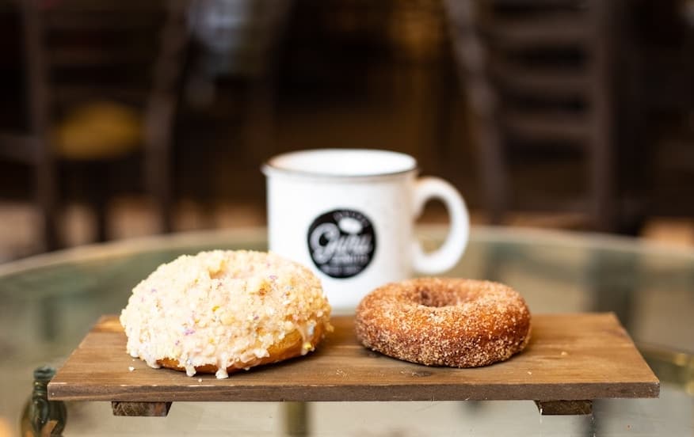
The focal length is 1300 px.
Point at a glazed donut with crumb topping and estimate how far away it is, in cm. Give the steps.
Location: (225, 312)
Edge pixels: (120, 321), (328, 304)
Apparent size = sqrt((328 - 120)^2 + (321 - 304)^2) = 209 px
Actual size: about 10.1 cm
Depth = focal length * actual size / apparent size = 1300 * 10.1 / 209 = 62.8 cm
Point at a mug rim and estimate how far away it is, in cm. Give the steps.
Location: (335, 175)
Edge pixels: (261, 167), (417, 164)
Apparent size = sqrt((417 - 261)^2 + (167 - 164)^2) = 156 px
Actual size: about 9.2 cm
Depth = focal length * actual size / apparent size = 1300 * 9.2 / 156 = 76.7 cm
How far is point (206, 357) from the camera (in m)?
0.61
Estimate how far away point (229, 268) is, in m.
0.67
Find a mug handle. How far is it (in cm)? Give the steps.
Location: (454, 233)
Edge pixels: (441, 179), (441, 271)
Apparent size = 271 - 179 = 92 px
Actual size: about 5.6 cm
Depth = focal length * actual size / apparent size = 1300 * 5.6 / 92 = 79.1 cm
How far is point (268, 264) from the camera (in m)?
0.67
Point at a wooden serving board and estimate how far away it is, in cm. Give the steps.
Location: (371, 374)
Edge pixels: (53, 379), (647, 365)
Apparent size = sqrt((647 - 53)^2 + (379 - 365)^2) = 594 px
Actual size: about 28.5 cm
Depth = focal length * actual size / apparent size = 1300 * 28.5 / 594 = 62.4 cm
